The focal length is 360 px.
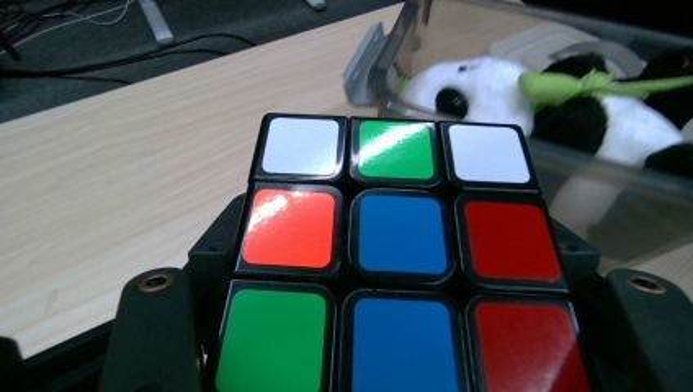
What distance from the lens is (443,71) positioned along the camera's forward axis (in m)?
0.251

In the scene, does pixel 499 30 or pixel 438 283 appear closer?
pixel 438 283

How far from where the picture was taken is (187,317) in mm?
59

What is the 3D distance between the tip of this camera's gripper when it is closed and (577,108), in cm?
17.8

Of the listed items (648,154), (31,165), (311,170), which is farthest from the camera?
(31,165)

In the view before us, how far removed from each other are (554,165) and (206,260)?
6.97 inches

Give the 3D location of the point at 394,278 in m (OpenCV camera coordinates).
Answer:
(0.009, 0.016, 0.069)

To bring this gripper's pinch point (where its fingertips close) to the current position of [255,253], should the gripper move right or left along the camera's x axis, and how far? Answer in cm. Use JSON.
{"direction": "left", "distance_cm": 2.8}

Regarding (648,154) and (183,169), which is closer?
(648,154)

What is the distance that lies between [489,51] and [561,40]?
0.053 m

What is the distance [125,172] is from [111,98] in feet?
0.372

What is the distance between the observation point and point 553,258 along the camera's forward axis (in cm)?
7.2

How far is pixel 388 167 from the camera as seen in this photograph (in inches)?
3.33

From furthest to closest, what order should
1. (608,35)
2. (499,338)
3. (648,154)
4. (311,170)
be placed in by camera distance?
1. (608,35)
2. (648,154)
3. (311,170)
4. (499,338)

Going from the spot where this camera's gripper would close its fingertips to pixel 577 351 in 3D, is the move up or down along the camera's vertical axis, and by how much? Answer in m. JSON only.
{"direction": "down", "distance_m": 0.020}

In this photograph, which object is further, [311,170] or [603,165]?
[603,165]

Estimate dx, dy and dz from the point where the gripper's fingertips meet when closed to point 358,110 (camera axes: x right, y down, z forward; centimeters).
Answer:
(0.4, -10.1, 27.3)

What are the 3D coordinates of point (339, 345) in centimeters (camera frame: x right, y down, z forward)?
(-0.1, 2.6, 6.3)

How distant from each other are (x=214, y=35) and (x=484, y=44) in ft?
5.303

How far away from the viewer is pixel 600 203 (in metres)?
0.207

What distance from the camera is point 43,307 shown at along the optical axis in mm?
246

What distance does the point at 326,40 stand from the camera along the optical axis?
0.468 m

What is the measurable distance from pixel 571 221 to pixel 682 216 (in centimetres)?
5.3

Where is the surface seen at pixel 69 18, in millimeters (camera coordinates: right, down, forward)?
(-1270, -814, 1614)

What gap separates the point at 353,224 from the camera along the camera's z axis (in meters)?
0.076

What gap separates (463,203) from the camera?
0.079 m

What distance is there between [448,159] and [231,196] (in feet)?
0.841
